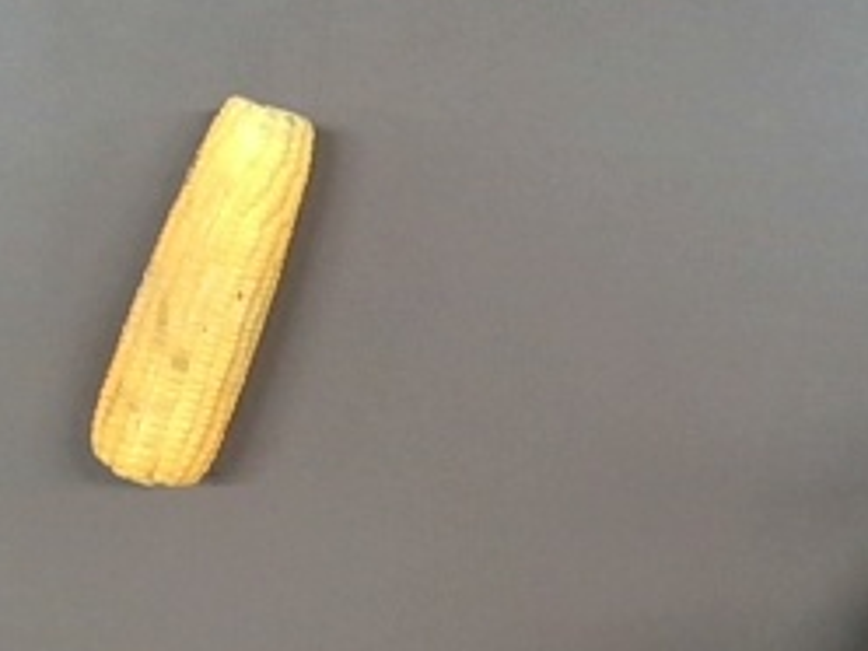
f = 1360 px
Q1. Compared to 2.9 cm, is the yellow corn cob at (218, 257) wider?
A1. Yes

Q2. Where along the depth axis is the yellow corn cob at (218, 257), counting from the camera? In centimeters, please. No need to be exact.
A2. 51 cm

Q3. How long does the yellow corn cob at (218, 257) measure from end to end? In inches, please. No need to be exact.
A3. 6 in

